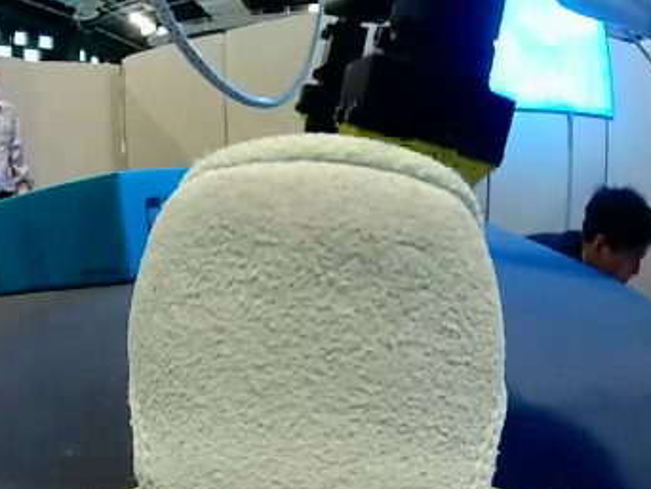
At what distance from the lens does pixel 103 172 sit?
2490 mm

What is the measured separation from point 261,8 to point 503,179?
4289mm

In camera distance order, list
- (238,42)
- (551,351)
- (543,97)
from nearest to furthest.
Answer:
(551,351) < (543,97) < (238,42)

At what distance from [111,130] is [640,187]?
3.532 metres

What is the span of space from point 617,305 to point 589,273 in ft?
0.466

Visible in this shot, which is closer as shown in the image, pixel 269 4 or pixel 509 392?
pixel 509 392

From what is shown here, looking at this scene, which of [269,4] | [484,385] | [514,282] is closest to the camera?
[484,385]

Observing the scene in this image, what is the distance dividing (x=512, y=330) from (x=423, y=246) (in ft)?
0.951

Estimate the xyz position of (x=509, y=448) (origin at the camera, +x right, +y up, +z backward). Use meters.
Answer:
(0.089, -0.092, -0.159)

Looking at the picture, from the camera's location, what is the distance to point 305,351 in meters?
0.049

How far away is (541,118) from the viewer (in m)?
1.981

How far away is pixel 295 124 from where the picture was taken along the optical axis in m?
2.337

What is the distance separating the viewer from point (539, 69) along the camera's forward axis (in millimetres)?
1451

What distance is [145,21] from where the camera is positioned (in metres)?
4.311

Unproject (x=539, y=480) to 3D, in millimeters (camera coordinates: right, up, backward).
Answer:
(95, -97, -134)

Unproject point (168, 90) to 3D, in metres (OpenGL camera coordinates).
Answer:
(-1.042, 1.100, -2.481)

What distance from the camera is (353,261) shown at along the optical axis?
51mm

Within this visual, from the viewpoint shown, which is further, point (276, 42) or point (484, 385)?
point (276, 42)

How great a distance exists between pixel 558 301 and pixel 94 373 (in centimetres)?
42.5

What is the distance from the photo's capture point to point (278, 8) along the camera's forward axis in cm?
479.7

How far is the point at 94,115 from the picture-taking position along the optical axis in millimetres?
2365

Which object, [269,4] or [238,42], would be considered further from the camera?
[269,4]

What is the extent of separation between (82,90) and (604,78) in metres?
2.924
